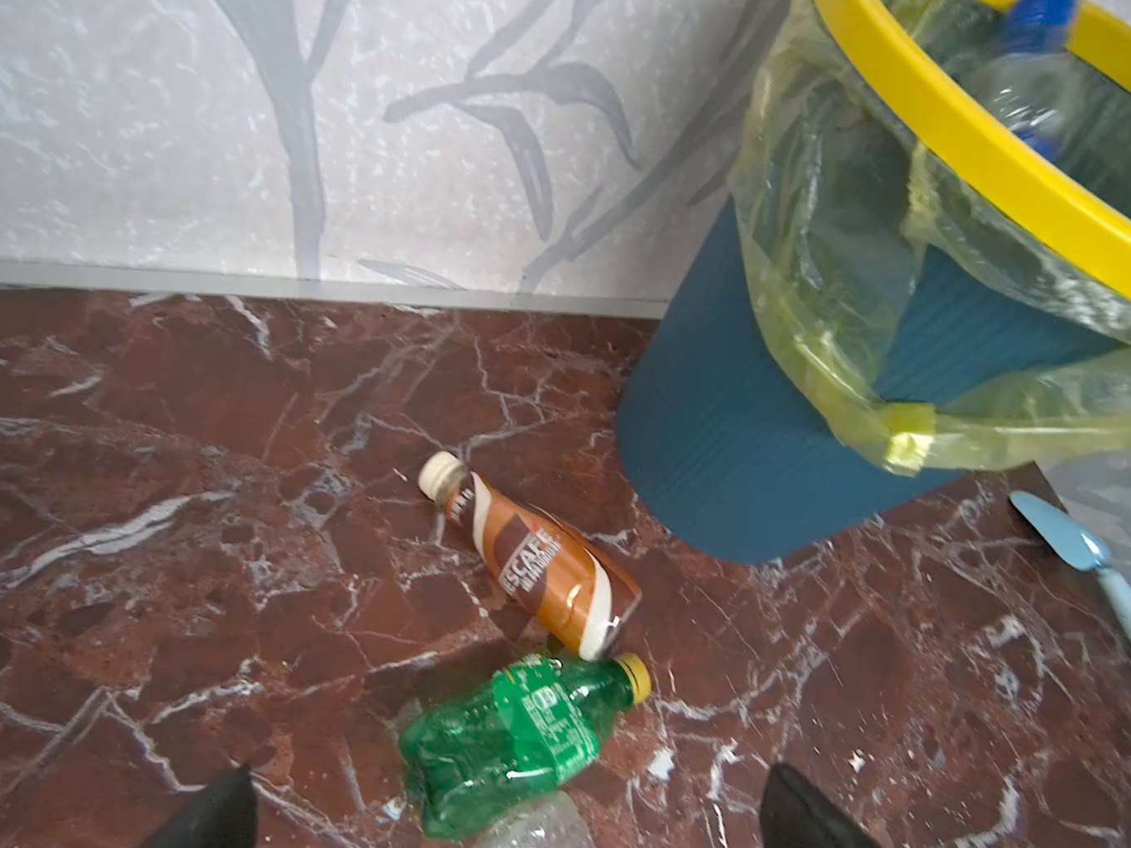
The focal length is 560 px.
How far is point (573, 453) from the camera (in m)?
0.462
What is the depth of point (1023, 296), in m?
0.196
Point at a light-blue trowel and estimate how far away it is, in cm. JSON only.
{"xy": [1081, 549], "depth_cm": 53.9}
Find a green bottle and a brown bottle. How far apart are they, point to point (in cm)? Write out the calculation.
Green bottle: pixel (491, 748), depth: about 30.4 cm
Brown bottle: pixel (557, 576), depth: about 34.5 cm
Offset across the image: about 9.1 cm
Depth offset = 34.5 - 30.4 = 4.1 cm
Total distance = sqrt(offset across the image^2 + depth offset^2) = sqrt(9.1^2 + 4.1^2) = 10.0 cm
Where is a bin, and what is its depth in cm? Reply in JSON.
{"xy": [943, 304], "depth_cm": 22.7}
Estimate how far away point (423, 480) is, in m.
0.394
